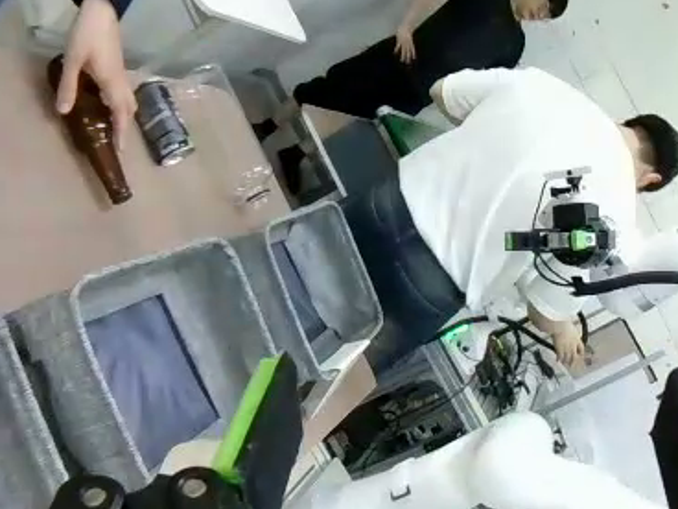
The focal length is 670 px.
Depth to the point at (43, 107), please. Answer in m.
Close to 0.73 m.
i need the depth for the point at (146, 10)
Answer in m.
Its depth is about 2.38 m.
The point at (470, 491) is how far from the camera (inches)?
Close to 37 in.
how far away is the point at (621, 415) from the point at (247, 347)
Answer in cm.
I get 156 cm.
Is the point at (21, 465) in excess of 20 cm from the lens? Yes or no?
Yes.
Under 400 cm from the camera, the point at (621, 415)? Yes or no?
Yes.
